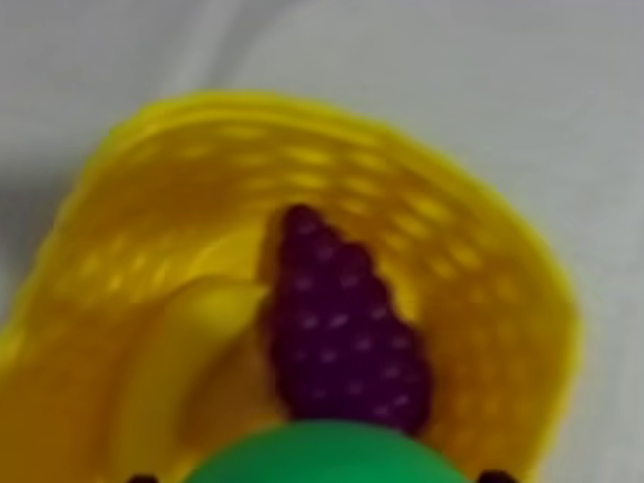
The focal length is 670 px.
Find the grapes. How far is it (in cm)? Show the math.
Pixel: (345, 324)
Edges: (264, 308), (412, 327)
Size in pixels = sqrt((412 - 264)^2 + (327 - 308)^2) = 149 px
Physical size ≈ 6.6 cm
Distance = focal length * physical size / size in pixels = 670 * 6.6 / 149 = 29.7 cm
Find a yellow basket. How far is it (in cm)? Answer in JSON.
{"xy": [508, 272], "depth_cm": 25.3}
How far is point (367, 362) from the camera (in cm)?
29.1
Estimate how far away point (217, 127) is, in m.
0.245
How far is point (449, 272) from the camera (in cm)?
28.0
